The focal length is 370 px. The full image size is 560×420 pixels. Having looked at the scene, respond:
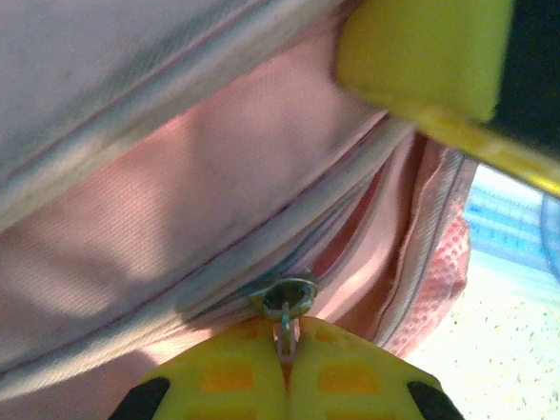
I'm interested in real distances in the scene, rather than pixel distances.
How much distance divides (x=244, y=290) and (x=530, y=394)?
23.7 cm

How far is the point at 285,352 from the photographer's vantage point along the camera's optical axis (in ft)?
0.237

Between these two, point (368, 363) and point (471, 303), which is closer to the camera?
point (368, 363)

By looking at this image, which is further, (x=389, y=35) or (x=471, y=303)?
(x=471, y=303)

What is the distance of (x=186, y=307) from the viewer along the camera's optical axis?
0.257ft

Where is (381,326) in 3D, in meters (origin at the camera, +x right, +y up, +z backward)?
(0.029, -0.033, -0.104)

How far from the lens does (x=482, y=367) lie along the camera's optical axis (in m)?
0.215

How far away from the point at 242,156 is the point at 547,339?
0.818ft

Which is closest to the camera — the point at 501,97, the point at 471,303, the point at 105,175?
the point at 501,97

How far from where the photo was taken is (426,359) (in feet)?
0.669

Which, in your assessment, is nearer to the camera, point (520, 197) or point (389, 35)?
point (389, 35)

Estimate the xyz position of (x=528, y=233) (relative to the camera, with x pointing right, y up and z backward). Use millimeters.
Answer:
(151, -14, -223)

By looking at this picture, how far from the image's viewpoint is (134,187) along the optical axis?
0.245ft

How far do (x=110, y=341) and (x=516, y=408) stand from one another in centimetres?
24.9

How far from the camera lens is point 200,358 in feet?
0.230

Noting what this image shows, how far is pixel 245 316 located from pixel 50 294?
4.1 centimetres

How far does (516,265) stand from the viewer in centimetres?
22.1

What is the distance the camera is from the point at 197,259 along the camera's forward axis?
0.264 feet

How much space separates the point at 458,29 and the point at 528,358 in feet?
0.802

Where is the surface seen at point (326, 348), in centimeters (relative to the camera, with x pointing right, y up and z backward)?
(0.9, -2.8, -7.4)

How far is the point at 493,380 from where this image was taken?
218mm

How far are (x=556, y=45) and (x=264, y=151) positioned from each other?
0.051m

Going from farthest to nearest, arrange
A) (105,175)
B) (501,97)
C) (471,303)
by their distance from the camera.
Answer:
1. (471,303)
2. (105,175)
3. (501,97)
